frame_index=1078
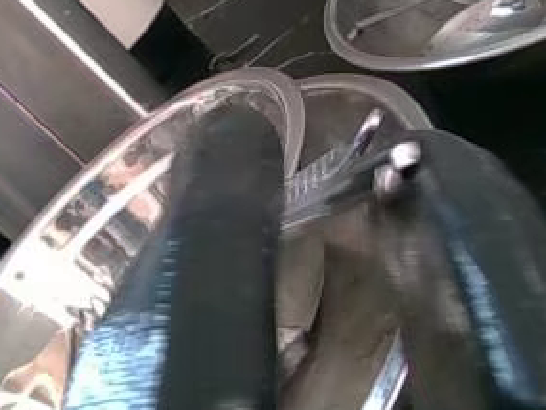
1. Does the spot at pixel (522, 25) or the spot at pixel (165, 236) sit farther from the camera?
spot at pixel (522, 25)
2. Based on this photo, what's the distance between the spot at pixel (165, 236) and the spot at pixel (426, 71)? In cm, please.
16.0
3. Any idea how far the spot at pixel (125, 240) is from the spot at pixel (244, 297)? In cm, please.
22.5
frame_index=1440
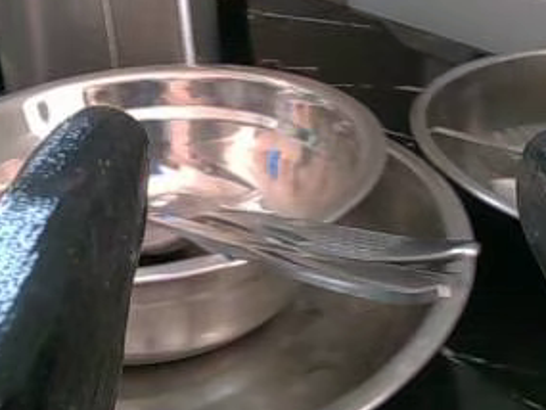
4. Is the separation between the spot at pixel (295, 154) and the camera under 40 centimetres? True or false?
true
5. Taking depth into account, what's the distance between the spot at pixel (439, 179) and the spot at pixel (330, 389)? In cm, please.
7.7
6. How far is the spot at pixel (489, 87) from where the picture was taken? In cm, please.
32.0
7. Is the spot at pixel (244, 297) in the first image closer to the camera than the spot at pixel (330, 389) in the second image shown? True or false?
true
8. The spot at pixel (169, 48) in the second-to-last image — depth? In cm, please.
48.7
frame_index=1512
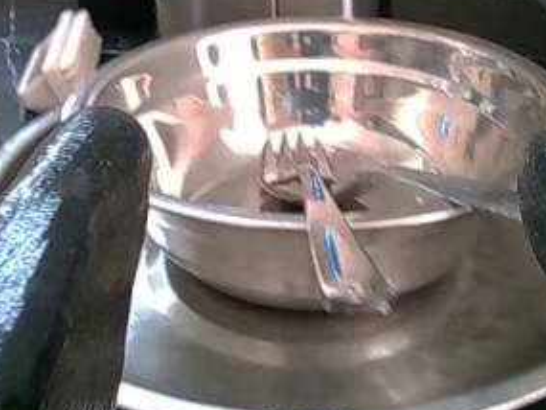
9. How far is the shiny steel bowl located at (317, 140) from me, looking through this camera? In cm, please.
25.9
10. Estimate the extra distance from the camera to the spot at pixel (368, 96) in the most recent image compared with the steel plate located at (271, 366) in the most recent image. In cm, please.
5.1
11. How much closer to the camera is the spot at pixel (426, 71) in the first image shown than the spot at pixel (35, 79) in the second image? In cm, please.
13.9
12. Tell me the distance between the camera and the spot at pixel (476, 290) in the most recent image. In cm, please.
22.7
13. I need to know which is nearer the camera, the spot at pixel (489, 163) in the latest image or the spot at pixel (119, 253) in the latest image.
spot at pixel (119, 253) in the latest image
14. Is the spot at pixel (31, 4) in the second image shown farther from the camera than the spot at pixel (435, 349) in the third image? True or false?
true
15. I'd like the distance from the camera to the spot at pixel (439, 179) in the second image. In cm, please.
24.4
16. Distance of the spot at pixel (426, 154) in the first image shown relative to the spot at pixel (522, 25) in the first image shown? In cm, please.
15.4
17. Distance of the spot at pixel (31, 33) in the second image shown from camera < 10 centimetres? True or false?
false
